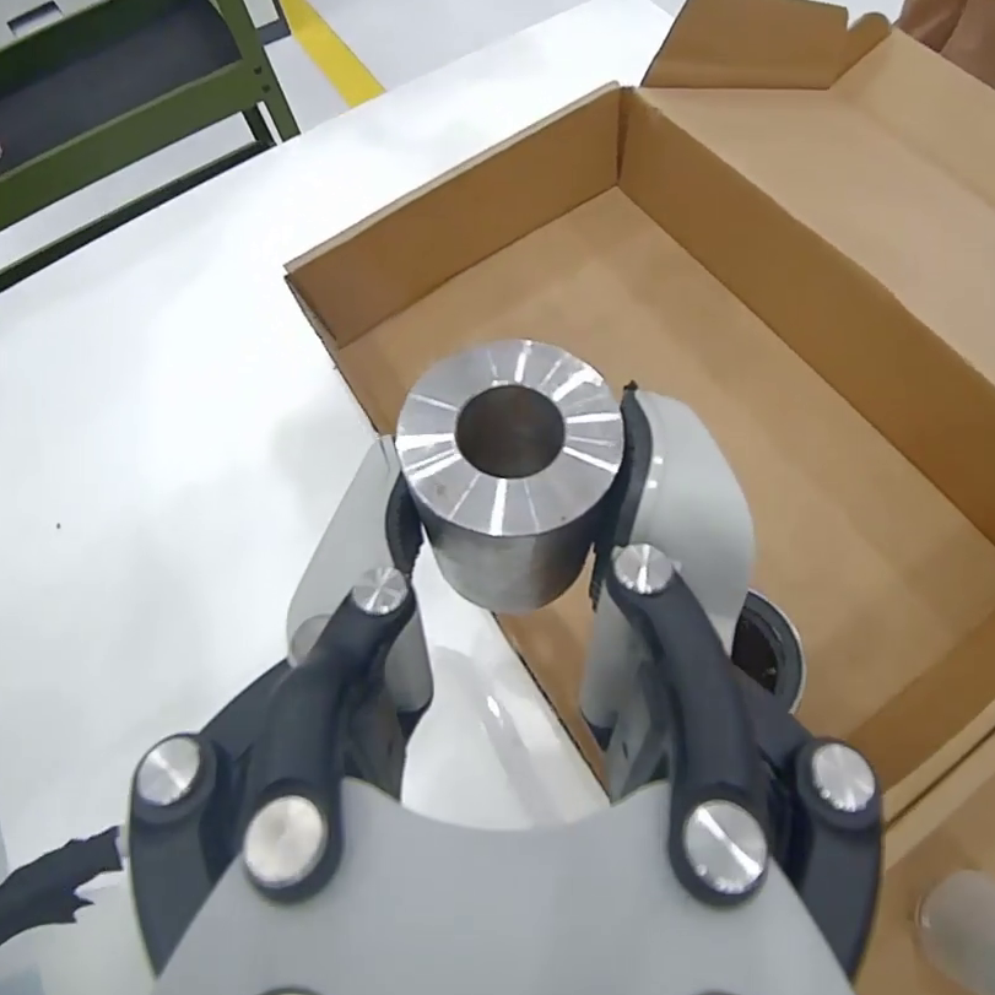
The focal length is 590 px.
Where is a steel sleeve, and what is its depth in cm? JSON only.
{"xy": [503, 540], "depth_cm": 9.9}
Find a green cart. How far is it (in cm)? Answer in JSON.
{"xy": [12, 98], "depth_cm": 80.7}
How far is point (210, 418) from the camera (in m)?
0.334
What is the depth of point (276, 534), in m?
0.301
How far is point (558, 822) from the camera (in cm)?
23.4
